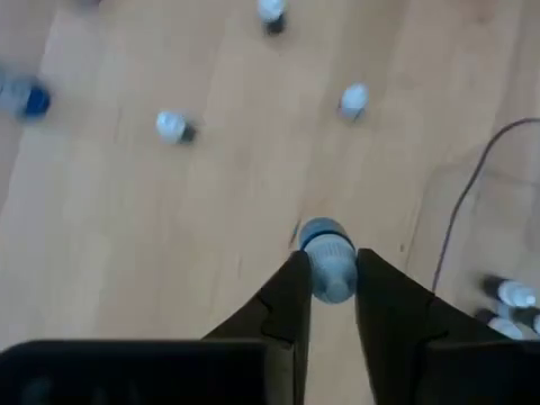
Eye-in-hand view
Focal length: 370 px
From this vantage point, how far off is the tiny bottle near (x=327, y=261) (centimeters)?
around 9.6cm
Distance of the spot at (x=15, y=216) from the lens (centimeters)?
around 31.7cm
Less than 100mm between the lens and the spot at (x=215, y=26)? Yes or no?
no
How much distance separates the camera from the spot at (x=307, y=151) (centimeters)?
around 29.8cm
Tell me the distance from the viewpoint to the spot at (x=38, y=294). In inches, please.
around 12.3in
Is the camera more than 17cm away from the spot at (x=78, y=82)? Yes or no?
yes
